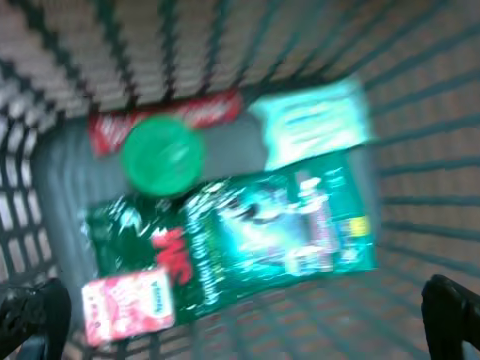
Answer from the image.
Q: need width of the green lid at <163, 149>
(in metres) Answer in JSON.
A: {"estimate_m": 0.064}
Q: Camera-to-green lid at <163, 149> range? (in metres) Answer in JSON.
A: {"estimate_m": 0.259}
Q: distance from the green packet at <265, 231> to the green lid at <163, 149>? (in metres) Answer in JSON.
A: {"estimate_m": 0.144}
